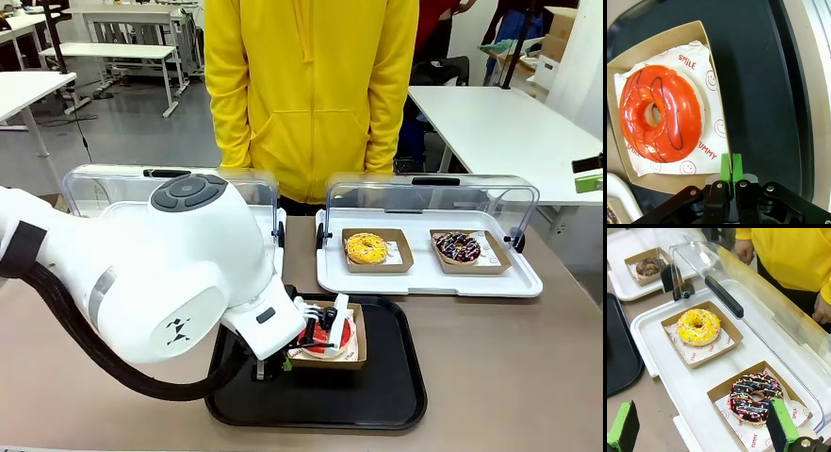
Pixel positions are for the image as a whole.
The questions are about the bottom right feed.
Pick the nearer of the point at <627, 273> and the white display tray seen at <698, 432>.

white display tray seen at <698, 432>

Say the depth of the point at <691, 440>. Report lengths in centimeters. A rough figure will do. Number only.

38

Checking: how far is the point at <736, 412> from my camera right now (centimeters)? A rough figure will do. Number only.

39

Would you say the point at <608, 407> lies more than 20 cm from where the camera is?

yes

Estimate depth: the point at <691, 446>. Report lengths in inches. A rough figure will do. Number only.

15

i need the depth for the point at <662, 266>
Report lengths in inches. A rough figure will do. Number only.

27

